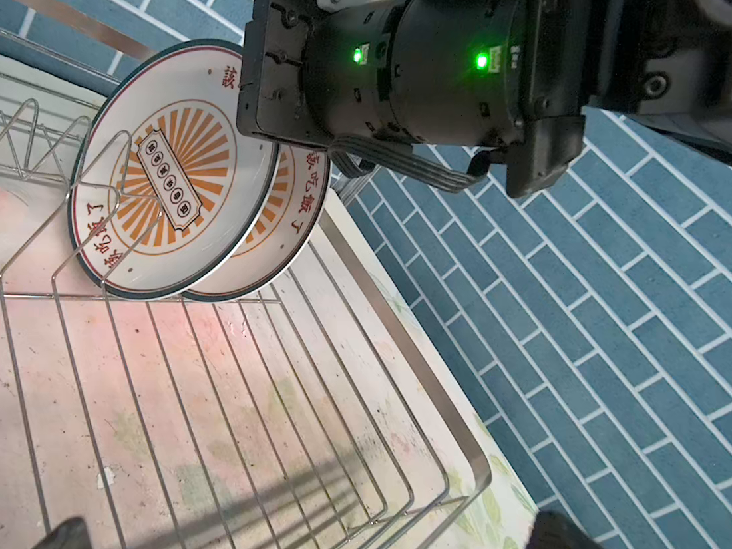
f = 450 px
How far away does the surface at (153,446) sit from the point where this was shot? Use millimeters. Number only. 271
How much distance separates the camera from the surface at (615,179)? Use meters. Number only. 0.683
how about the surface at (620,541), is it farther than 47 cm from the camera yes
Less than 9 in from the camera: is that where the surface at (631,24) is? yes
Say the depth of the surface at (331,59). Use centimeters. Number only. 18.1
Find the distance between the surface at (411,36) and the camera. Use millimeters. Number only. 150
